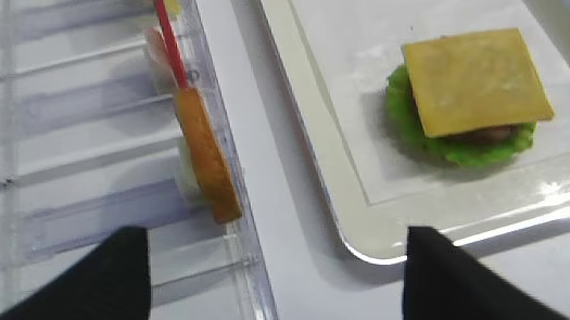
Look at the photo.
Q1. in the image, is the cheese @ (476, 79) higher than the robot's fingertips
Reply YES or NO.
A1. YES

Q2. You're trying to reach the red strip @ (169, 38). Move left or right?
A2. left

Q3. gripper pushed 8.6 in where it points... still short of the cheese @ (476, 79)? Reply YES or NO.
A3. YES

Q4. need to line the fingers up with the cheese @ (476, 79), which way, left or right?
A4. right

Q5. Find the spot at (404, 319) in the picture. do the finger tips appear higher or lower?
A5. higher

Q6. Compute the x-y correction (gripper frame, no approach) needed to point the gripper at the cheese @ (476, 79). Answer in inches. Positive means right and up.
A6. [5.9, -1.2]

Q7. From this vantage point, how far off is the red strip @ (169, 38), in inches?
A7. 16.1

